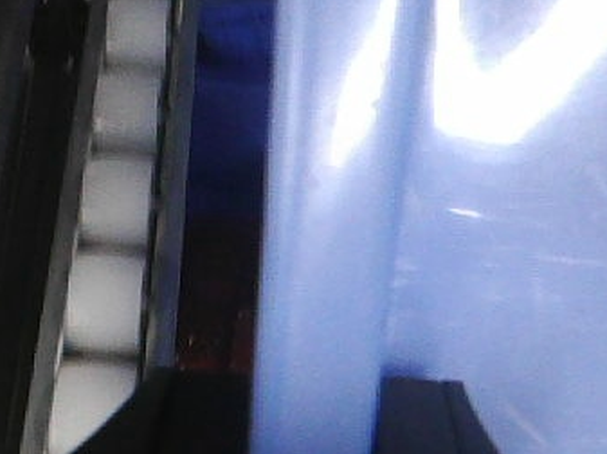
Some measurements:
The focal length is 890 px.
1. Does the gap between the lens and the spot at pixel (398, 310) exceed 0.11 meters? Yes or no?
yes
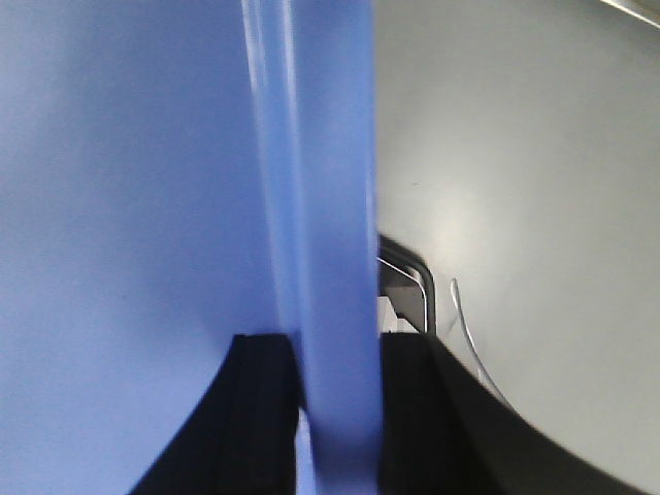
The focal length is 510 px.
2. Does the gap between the lens and the spot at pixel (460, 266) exceed 0.6 meters? Yes or no?
yes
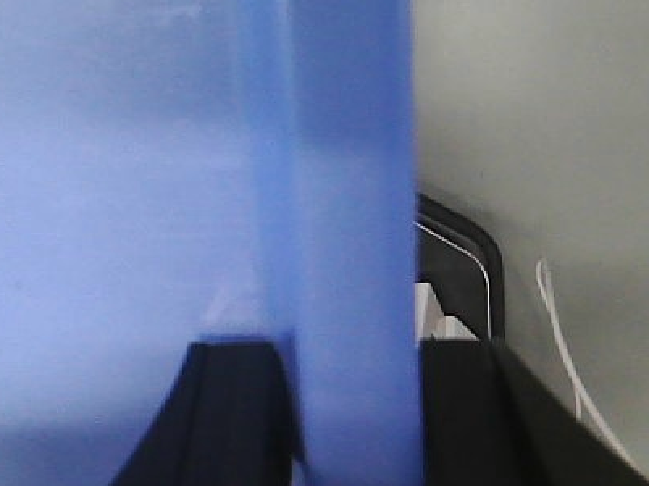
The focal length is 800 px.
3. Does the gap between the lens and the spot at pixel (186, 343) exceed 0.3 meters? Yes or no?
no
